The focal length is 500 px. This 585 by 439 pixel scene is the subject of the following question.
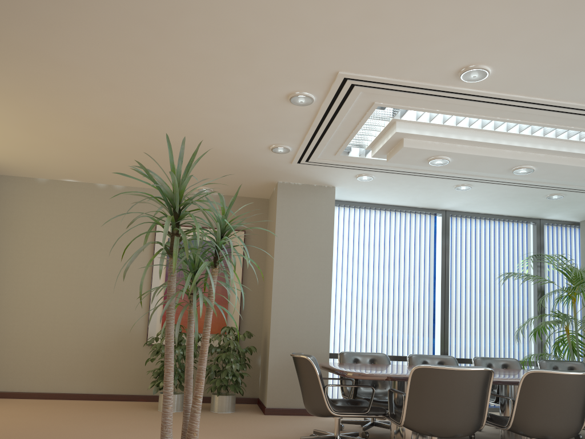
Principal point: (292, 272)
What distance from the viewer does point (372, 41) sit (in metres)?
3.44

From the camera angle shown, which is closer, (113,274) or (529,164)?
(529,164)

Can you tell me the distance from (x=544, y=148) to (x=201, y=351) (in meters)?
4.06

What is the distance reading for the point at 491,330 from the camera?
25.7ft

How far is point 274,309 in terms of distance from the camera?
6.53 metres

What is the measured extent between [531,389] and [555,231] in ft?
17.2

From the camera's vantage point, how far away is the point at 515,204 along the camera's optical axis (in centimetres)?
734

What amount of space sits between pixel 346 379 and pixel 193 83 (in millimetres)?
3070

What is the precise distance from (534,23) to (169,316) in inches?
113

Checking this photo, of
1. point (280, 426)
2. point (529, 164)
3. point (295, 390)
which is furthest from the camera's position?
point (295, 390)

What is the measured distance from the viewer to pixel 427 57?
360cm

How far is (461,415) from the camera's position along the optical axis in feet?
12.3

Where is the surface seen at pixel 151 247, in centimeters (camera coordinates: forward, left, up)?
(727, 204, 37)

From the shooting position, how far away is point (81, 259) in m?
7.08

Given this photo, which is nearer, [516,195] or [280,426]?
[280,426]

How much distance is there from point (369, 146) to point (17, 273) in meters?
5.04

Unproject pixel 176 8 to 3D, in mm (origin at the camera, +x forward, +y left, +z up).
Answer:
(3180, 730, 1671)

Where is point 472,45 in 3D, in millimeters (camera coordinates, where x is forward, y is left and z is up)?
(3432, -1228, 1550)

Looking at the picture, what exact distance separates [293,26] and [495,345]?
20.1 ft

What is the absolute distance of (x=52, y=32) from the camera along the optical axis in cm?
351

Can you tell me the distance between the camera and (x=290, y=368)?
648 centimetres

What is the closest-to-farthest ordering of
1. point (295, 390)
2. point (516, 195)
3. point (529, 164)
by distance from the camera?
point (529, 164) → point (295, 390) → point (516, 195)

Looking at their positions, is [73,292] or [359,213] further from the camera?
[359,213]
